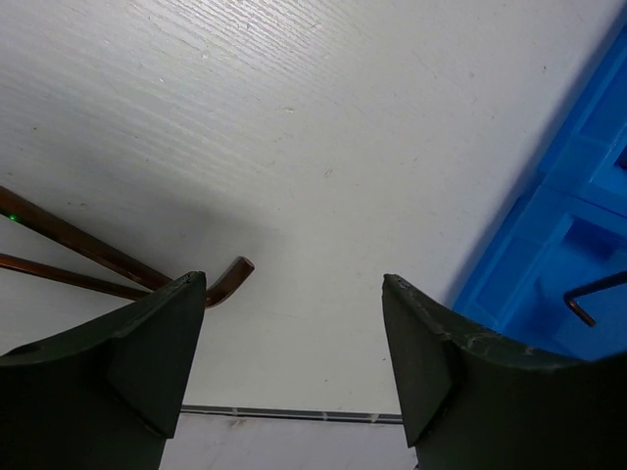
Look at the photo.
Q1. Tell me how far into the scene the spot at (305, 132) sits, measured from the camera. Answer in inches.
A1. Estimated at 9.2 inches.

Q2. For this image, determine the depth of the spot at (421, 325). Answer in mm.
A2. Around 96 millimeters.

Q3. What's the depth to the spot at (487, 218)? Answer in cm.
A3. Maybe 33.2 centimeters.

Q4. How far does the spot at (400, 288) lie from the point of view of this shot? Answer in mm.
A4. 124 millimeters from the camera.

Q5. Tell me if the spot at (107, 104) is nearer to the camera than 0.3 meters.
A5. Yes.

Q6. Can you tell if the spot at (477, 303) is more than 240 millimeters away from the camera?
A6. Yes.

